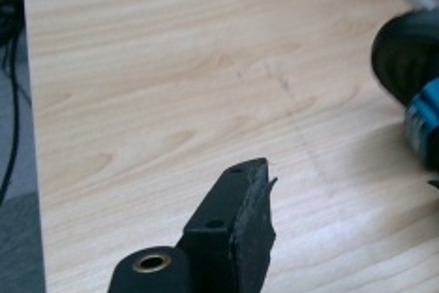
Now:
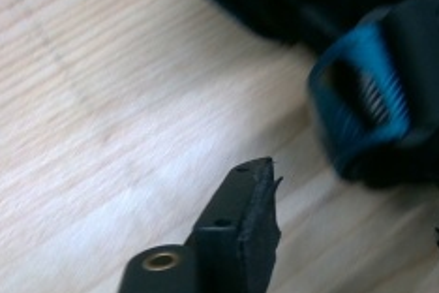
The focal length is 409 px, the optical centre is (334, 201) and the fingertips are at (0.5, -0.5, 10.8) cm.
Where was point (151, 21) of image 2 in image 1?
[361, 143]
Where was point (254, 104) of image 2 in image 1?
[408, 195]
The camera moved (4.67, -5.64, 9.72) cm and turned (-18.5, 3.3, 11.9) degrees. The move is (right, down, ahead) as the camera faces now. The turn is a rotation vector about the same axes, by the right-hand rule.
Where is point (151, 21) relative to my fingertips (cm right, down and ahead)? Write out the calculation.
Match in image 1: (361, 143)
Lens distortion: small
Without the rotation = (361, 143) rotated by (18.5, -3.3, -11.9) degrees = (310, -5)
Disparity in x = 310 − 151 = 159 px
Pixels from centre = 310 − 334 = -24 px
Depth = (focal length × move right − pixels from centre × move ahead) / disparity = (409 × 4.67 − (-24) × 9.72) / 159 = (1910.03 − (-233.28)) / 159 = 2143.31 / 159 = 13.5 cm
Right of the camera = (x − centre x) × depth / focal length = (151 − 334) × 13.5 / 409 = -6.0 cm
Down from the camera = (y − centre y) × depth / focal length = (21 − 201) × 13.5 / 409 = -5.9 cm
Offset = (right, down, depth) − fingertips = (-6.0, -5.9, 13.5) − (0.5, -0.5, 10.8) = (-6.5, -5.4, 2.7) cm
Between the fingers? no
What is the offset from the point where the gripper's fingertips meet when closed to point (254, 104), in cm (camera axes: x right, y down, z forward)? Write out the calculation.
Match in image 1: (408, 195)
Lens distortion: small
Without the rotation = (408, 195) rotated by (18.5, -3.3, -11.9) degrees = (371, 45)
Disparity in x = 371 − 254 = 117 px
Pixels from centre = 371 − 334 = 37 px
Depth = (focal length × move right − pixels from centre × move ahead) / disparity = (409 × 4.67 − 37 × 9.72) / 117 = (1910.03 − 359.64) / 117 = 1550.39 / 117 = 13.3 cm
Right of the camera = (x − centre x) × depth / focal length = (254 − 334) × 13.3 / 409 = -2.6 cm
Down from the camera = (y − centre y) × depth / focal length = (104 − 201) × 13.3 / 409 = -3.2 cm
Offset = (right, down, depth) − fingertips = (-2.6, -3.2, 13.3) − (0.5, -0.5, 10.8) = (-3.1, -2.7, 2.5) cm
Between the fingers? no
